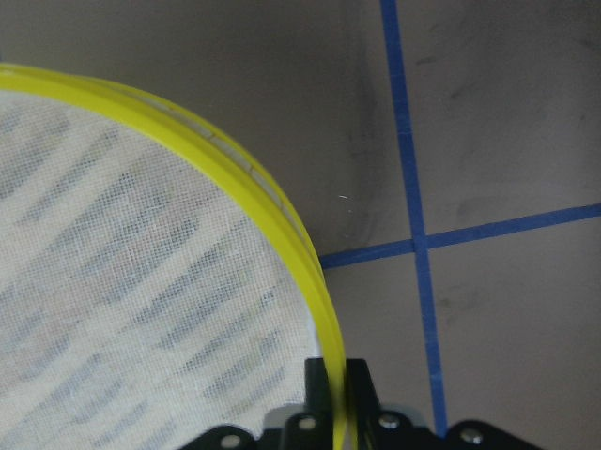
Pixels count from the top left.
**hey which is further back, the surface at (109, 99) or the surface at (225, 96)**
the surface at (225, 96)

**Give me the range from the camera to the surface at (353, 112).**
about 27.8 centimetres

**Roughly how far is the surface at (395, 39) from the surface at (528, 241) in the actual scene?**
about 16.7 centimetres

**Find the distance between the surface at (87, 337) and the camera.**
about 17.4 centimetres

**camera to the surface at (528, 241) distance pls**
about 30.7 centimetres

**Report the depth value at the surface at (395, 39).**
about 27.2 centimetres

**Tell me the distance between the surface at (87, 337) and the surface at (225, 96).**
about 16.2 centimetres

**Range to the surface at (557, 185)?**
about 30.0 centimetres

